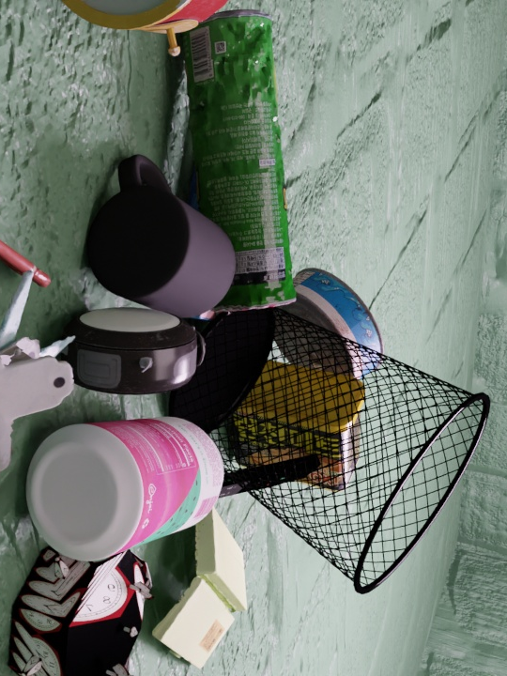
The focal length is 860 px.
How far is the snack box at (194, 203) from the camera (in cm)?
75.6
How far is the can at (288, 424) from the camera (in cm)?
88.3
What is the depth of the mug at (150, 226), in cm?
62.0
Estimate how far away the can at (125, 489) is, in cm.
62.0
